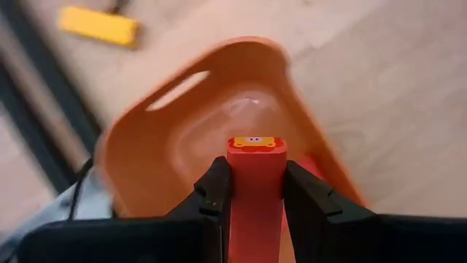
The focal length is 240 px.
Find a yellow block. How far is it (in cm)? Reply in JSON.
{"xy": [109, 28], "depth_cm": 21.2}
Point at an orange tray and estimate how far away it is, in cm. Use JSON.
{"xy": [164, 142], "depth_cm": 21.4}
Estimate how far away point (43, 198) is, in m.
0.242
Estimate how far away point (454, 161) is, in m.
0.199
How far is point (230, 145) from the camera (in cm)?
9.6
